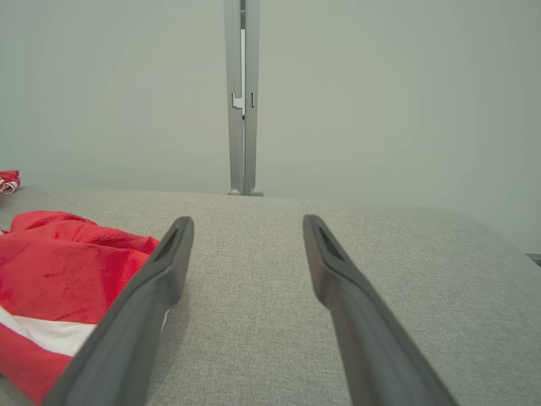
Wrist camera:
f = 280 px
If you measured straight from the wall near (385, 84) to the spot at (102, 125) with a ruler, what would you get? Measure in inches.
The distance from the wall near (385, 84) to the spot at (102, 125) is 26.3 inches.
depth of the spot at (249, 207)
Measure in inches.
Relative to the camera, the spot at (249, 207) sits at a depth of 16.1 inches.
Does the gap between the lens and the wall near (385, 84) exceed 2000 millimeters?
no
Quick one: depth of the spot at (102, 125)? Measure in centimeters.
Relative to the camera, the spot at (102, 125) sits at a depth of 64.1 centimeters.
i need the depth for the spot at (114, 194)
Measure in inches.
The spot at (114, 194) appears at a camera distance of 16.8 inches.
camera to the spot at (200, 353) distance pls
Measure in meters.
From the viewpoint of this photo, the spot at (200, 353) is 0.207 meters away.
